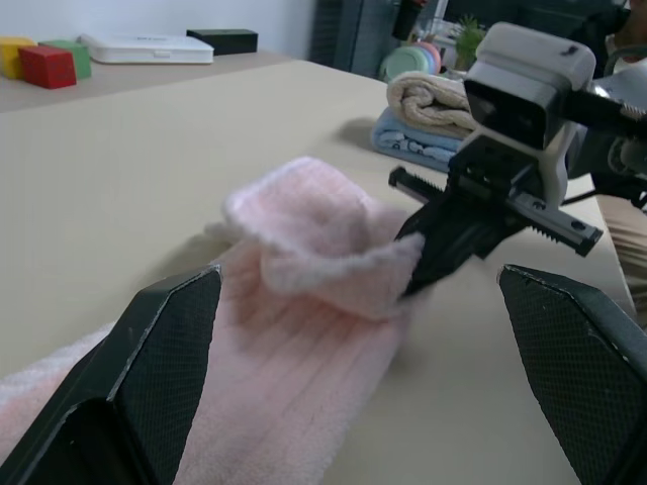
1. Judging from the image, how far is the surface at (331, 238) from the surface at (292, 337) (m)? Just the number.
0.078
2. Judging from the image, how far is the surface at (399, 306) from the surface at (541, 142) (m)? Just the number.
0.100
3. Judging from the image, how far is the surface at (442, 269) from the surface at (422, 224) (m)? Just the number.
0.027
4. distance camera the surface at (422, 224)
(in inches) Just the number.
7.9
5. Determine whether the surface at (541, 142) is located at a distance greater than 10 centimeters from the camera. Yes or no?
yes
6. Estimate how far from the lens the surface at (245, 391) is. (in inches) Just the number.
6.8
